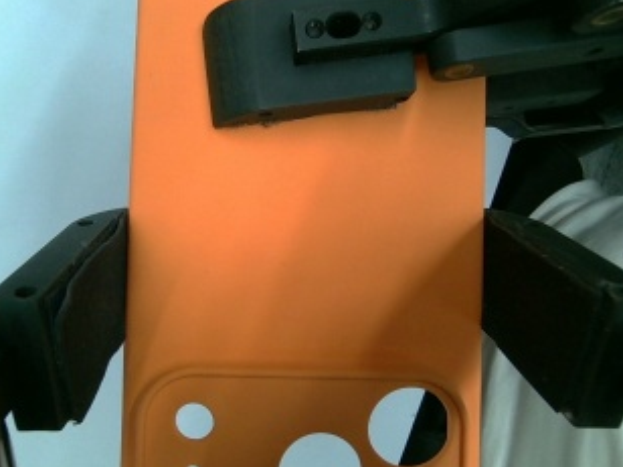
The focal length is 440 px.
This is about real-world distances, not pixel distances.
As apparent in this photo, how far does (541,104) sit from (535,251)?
51 mm

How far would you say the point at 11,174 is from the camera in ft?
0.594

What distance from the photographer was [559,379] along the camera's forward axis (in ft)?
0.237

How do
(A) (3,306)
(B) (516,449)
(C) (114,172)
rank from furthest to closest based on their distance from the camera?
(B) (516,449) > (C) (114,172) > (A) (3,306)

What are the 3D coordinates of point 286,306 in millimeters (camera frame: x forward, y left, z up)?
(86, 5, -14)

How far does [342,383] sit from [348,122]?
2.01 inches

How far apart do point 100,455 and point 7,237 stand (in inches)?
4.13

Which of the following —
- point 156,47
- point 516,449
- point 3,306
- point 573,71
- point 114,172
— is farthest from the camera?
point 516,449

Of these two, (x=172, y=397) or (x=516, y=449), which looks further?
(x=516, y=449)

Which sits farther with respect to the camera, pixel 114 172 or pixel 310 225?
pixel 114 172

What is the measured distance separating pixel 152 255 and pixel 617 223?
0.309 metres

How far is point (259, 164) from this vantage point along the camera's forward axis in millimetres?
84

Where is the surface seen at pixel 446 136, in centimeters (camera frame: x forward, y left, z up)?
(8.5, -2.5, 1.8)

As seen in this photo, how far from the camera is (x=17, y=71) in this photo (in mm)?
184

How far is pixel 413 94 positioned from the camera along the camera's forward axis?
0.281 feet

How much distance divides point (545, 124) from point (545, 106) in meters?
0.018

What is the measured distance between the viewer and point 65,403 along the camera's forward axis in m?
0.066

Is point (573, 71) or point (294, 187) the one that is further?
point (573, 71)

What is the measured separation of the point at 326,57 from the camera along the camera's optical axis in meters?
0.074

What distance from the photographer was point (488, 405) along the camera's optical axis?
0.261m

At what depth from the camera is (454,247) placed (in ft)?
0.287

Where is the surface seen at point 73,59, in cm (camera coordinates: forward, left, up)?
(19.2, 11.0, 8.0)

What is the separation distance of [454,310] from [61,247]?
75 mm
